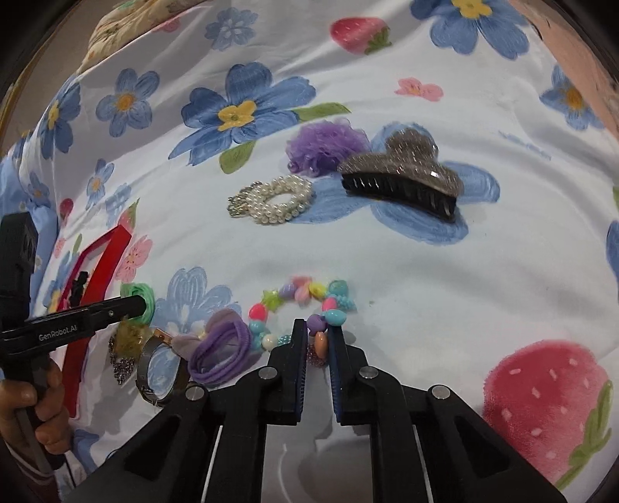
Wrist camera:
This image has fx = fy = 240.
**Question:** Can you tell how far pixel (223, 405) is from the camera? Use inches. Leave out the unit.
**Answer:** 2.6

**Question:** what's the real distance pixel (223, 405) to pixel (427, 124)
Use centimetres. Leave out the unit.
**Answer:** 29.6

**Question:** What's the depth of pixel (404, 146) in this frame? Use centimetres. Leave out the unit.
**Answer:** 15.2

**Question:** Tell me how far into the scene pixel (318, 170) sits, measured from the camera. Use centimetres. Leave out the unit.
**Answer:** 20.7

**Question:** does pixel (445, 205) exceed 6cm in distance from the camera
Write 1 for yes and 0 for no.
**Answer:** 1

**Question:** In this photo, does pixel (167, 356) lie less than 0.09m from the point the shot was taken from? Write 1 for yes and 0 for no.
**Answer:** 0

